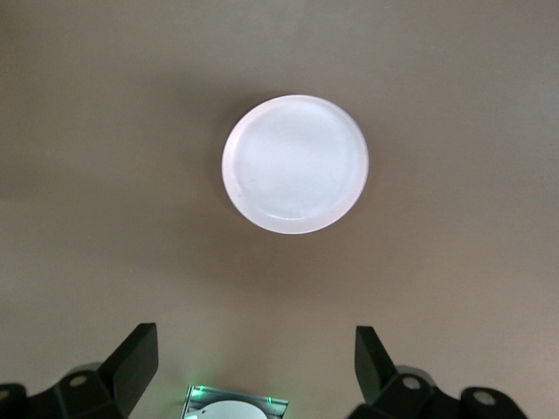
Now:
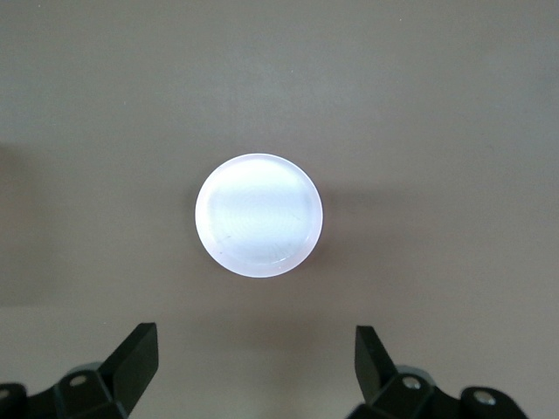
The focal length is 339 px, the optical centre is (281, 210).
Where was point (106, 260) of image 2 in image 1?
[104, 171]
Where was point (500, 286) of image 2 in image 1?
[496, 291]
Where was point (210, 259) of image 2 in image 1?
[224, 198]
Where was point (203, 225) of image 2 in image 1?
[230, 162]
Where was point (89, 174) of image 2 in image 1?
[101, 61]
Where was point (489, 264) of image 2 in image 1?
[496, 269]
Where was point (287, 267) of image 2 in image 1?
[307, 228]
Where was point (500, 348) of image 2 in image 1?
[470, 341]
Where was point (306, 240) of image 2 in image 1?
[334, 205]
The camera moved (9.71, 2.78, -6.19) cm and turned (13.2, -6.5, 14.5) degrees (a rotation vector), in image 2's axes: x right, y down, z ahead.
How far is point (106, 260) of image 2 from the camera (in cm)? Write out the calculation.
In image 1: (104, 171)
Lens distortion: small
Corrected for the turn = (104, 171) rotated by (-13.2, 6.5, -14.5) degrees = (154, 288)
Parallax in x = 154 - 106 = 48 px
Pixels from centre = 154 - 281 = -127 px
Depth = (focal length * move right - pixels from centre * move ahead) / parallax = (339 * 9.71 - (-127) * (-6.19)) / 48 = (3291.69 - 786.13) / 48 = 2505.56 / 48 = 52.2 cm
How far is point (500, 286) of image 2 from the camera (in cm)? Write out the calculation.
In image 1: (496, 291)
Lens distortion: small
Corrected for the turn = (496, 291) rotated by (-13.2, 6.5, -14.5) degrees = (599, 317)
Parallax in x = 599 - 500 = 99 px
Pixels from centre = 599 - 281 = 318 px
Depth = (focal length * move right - pixels from centre * move ahead) / parallax = (339 * 9.71 - 318 * (-6.19)) / 99 = (3291.69 - (-1968.42)) / 99 = 5260.11 / 99 = 53.1 cm
